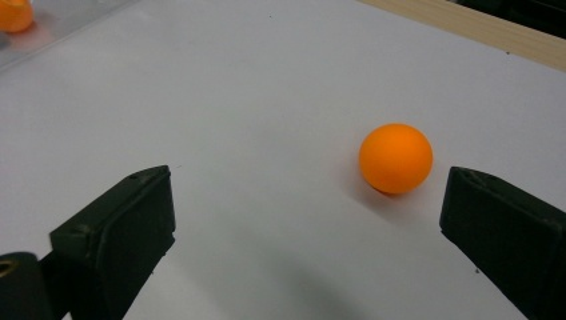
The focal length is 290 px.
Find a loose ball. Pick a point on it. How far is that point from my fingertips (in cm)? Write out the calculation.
Where the fingertips would meet: at (305, 176), depth ≈ 11.2 cm
Loose ball: at (397, 159), depth ≈ 14.9 cm
Ahead = object depth − fingertip depth = 14.9 − 11.2 = 3.7 cm
Right of the fingertips ≈ 5.0 cm
Down from the fingertips ≈ -0.7 cm
Distance = √(ahead² + right² + down²) = √(3.7² + 5.0² + (-0.7)²) = 6.3 cm
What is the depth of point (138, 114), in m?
0.213
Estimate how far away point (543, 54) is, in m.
0.263
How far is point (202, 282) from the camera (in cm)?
15.0
